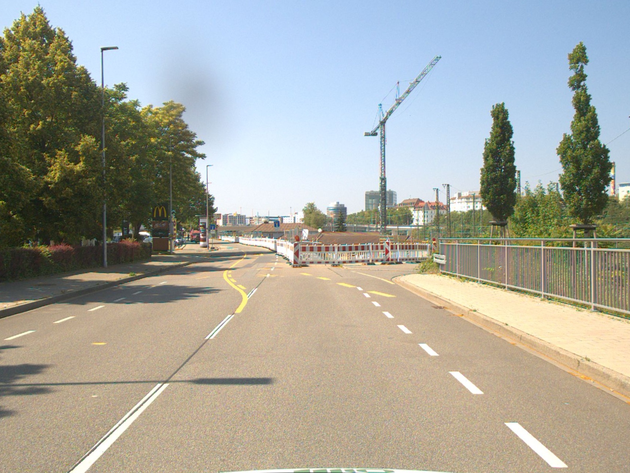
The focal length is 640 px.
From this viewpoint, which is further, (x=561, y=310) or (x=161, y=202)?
(x=161, y=202)

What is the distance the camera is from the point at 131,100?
48392 mm

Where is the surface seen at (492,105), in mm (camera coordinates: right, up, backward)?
(6747, 4712, -24133)

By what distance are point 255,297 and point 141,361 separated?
8308 millimetres

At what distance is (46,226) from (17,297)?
44.3 ft

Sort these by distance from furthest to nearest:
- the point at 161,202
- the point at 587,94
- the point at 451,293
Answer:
the point at 161,202 > the point at 587,94 > the point at 451,293

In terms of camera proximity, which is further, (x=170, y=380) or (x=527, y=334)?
(x=527, y=334)

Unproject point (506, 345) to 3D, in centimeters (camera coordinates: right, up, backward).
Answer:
(274, -148, -911)

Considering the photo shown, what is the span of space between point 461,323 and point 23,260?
15.9m

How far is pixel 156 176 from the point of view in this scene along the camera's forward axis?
56.7 metres

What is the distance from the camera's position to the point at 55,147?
104 feet

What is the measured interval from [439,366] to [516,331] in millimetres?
2782

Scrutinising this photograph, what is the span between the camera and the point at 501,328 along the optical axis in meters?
10.6

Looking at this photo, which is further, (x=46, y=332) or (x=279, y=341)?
(x=46, y=332)

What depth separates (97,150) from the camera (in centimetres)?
2869

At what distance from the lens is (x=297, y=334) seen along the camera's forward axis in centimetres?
1002

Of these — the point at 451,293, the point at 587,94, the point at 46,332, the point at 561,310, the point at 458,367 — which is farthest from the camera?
the point at 587,94

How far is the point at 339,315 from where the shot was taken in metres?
12.6

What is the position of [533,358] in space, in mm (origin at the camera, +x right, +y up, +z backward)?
(2789, -1484, -8157)

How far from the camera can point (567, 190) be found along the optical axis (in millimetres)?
17033

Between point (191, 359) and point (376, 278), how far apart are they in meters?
15.0

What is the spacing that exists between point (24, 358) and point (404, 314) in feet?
23.4

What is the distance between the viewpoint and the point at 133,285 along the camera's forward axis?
21.6 m
